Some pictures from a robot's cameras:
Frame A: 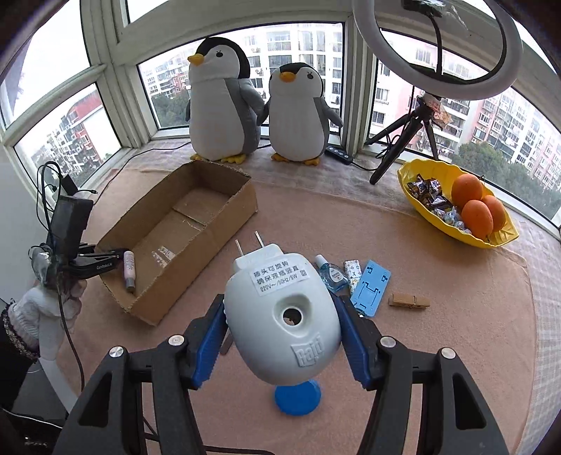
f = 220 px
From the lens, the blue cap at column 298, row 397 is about 185 millimeters away.
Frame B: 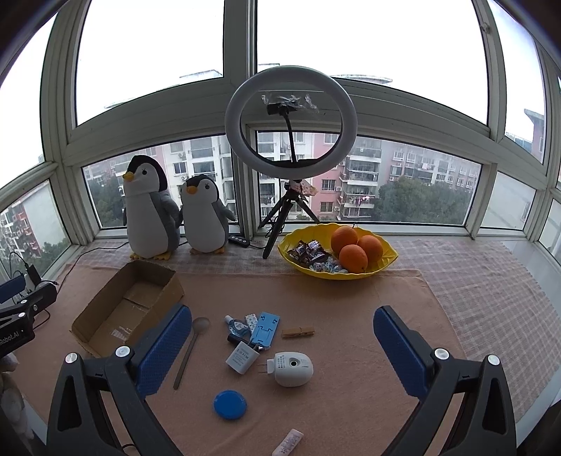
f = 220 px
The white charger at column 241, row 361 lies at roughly 308 millimeters from the camera.
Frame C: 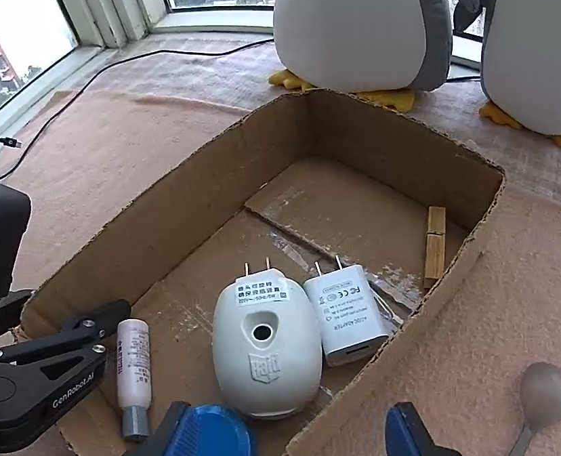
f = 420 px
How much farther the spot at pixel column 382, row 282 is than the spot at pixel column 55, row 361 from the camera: 74 millimeters.
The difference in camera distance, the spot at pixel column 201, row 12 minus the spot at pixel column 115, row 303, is 339 millimeters.
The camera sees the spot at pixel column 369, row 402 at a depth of 209 millimeters.
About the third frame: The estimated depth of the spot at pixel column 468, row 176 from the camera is 240 millimeters.
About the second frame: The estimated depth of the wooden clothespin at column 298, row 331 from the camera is 374 millimeters.
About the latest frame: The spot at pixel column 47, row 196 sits 388 millimeters from the camera.
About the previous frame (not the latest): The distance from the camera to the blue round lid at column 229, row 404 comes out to 253 millimeters.
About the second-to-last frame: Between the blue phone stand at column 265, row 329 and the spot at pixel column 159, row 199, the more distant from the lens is the spot at pixel column 159, row 199.
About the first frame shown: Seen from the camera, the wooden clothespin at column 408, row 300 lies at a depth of 240 millimeters.
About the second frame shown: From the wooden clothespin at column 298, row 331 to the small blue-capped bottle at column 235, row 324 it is 118 millimeters.
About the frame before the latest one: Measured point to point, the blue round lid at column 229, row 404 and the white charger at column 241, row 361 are 77 millimeters apart.
